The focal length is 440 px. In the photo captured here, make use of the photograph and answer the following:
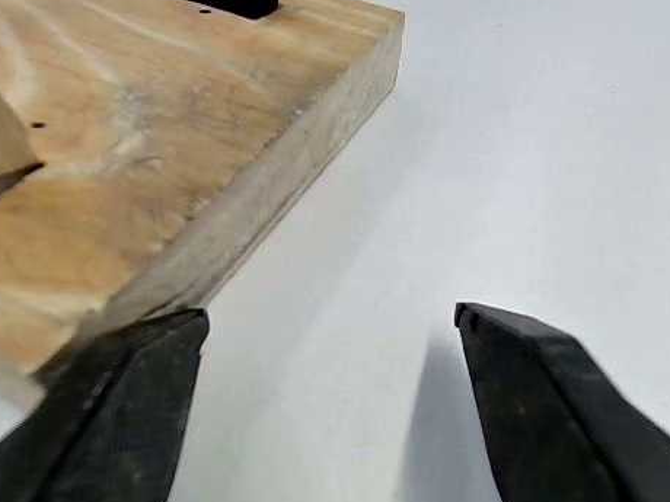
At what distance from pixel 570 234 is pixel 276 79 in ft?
0.335

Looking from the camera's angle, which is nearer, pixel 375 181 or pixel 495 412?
pixel 495 412

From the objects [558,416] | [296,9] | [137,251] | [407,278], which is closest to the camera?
[558,416]

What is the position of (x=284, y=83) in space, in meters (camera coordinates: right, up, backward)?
(-0.015, 0.049, -0.133)

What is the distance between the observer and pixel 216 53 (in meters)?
0.143

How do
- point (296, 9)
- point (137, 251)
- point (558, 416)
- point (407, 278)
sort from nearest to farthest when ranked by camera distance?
1. point (558, 416)
2. point (137, 251)
3. point (407, 278)
4. point (296, 9)

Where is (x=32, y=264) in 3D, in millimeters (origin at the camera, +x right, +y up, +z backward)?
(-57, -3, -85)

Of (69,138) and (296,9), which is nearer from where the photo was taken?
(69,138)

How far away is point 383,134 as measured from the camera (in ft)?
0.559

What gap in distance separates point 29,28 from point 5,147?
0.257 ft

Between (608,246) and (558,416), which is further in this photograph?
(608,246)

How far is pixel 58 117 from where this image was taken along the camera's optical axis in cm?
11.6

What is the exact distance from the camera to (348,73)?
144 mm

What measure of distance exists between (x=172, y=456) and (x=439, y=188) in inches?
4.45

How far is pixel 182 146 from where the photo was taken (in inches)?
4.31

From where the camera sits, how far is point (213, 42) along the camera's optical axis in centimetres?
14.8

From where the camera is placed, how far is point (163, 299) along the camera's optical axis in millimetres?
95

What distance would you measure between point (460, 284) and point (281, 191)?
0.058 meters

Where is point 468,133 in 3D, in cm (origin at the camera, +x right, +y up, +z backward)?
(5.1, 4.5, -17.1)

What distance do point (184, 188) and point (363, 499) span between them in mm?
77

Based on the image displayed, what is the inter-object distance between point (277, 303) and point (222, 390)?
2.6cm

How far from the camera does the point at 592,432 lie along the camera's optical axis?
5.6cm

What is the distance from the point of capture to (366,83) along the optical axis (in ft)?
0.530
